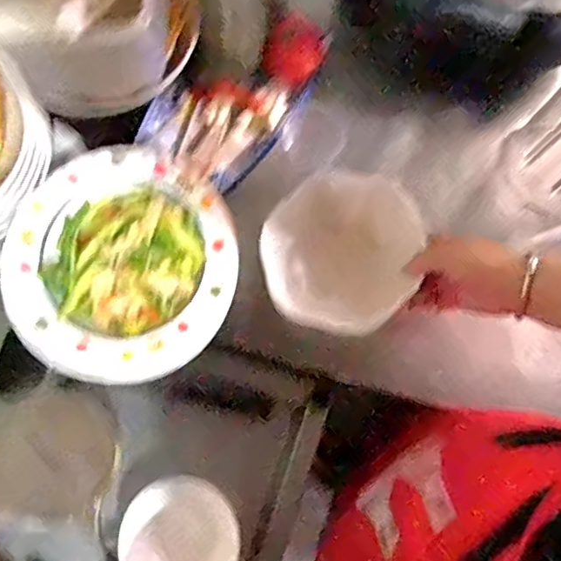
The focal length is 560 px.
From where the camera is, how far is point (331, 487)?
587 millimetres

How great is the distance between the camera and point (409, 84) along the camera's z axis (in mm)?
706

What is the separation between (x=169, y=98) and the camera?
65.7 centimetres

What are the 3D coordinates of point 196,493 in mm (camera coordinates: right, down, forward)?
(-93, 235, 612)

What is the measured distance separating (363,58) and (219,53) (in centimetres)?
18.0

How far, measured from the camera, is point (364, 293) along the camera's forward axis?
578 mm

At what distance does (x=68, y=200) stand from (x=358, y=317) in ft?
1.017

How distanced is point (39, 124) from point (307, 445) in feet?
1.436

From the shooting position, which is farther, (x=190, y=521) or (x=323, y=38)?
(x=323, y=38)

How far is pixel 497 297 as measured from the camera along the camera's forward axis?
1.710 feet

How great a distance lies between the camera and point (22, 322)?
1.685 feet

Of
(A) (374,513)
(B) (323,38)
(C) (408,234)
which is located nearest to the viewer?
(A) (374,513)

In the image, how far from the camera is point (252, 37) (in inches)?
25.19

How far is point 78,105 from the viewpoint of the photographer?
61.0cm

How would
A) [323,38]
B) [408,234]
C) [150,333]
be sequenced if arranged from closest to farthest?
[150,333] < [408,234] < [323,38]

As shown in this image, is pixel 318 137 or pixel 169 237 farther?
pixel 318 137

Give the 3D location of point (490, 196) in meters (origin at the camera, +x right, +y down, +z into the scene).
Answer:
(0.247, -0.099, 0.670)

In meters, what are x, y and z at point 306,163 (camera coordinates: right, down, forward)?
(0.029, -0.131, 0.634)

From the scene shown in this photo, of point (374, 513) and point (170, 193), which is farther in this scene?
point (170, 193)

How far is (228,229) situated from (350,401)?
23.2 centimetres

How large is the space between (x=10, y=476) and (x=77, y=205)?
29.8cm

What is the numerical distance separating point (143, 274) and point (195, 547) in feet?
0.972

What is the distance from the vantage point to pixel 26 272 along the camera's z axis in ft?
1.734
